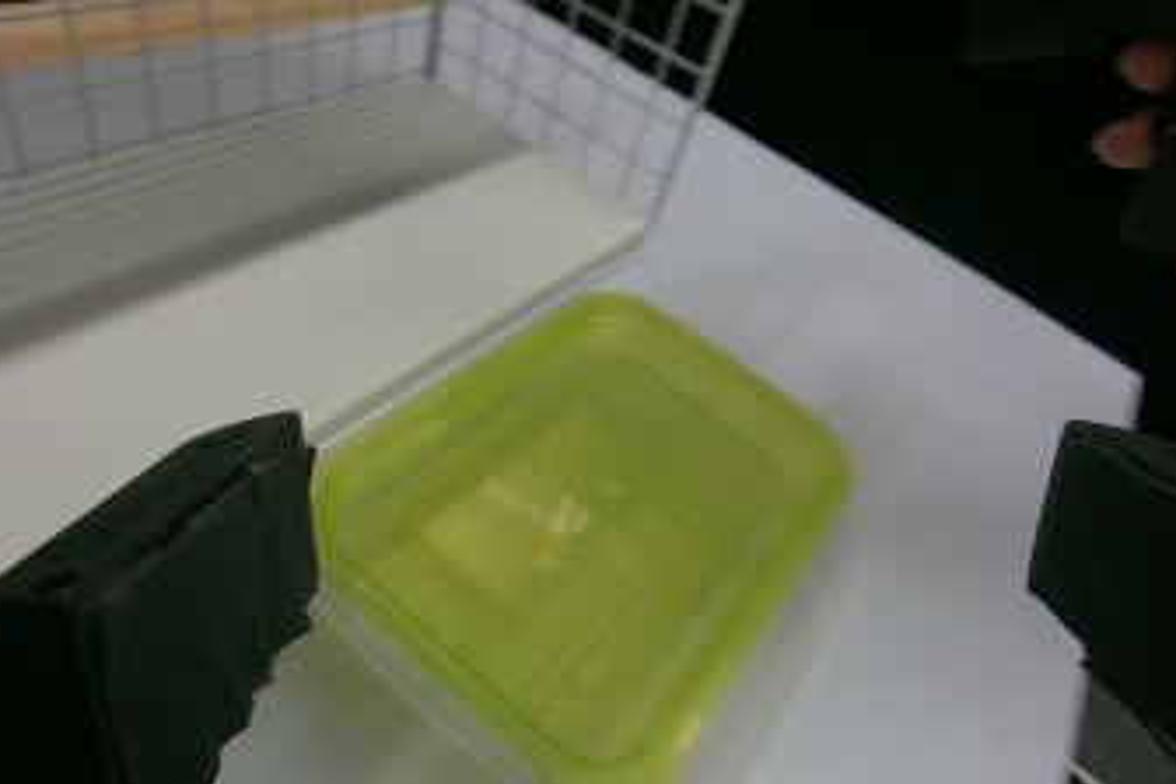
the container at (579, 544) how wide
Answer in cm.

My estimate is 11.1 cm.

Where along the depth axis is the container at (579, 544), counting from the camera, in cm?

Its depth is about 25.1 cm.

